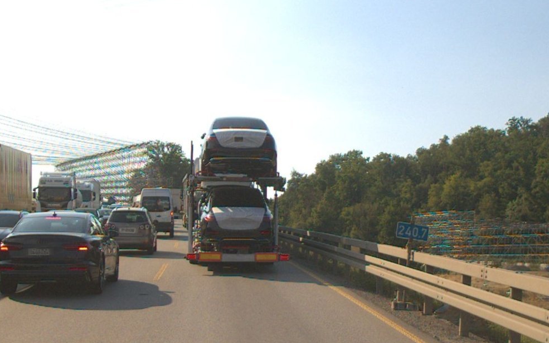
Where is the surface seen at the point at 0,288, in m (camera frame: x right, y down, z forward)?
(-4.64, 1.89, 15.12)

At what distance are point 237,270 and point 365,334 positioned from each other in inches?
443

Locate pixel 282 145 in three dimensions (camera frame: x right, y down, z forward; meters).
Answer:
(0.18, -0.59, 21.71)

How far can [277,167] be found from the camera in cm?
2234

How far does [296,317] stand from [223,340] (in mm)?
2659

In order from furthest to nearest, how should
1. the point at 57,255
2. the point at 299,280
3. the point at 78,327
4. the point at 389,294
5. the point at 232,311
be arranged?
1. the point at 299,280
2. the point at 389,294
3. the point at 57,255
4. the point at 232,311
5. the point at 78,327

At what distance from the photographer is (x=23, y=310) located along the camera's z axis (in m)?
13.7

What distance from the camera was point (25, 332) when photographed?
442 inches

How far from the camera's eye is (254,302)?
1501 cm

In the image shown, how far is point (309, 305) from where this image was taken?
48.8ft

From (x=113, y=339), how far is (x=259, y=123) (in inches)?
460

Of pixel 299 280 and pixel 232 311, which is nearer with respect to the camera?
pixel 232 311

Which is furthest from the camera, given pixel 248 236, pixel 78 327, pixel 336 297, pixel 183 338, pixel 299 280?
pixel 248 236

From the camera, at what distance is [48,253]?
14.9 m

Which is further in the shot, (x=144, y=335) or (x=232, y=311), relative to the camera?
(x=232, y=311)

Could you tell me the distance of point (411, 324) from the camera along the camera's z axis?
40.5ft

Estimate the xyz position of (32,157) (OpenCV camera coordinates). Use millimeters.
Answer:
(-11644, -637, 43016)

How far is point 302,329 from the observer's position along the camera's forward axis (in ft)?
38.7

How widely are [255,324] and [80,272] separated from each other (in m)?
4.04

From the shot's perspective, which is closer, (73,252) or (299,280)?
(73,252)

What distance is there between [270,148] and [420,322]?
9211 mm

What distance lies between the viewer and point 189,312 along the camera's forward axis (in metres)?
13.6

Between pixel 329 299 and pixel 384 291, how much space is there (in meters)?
2.89
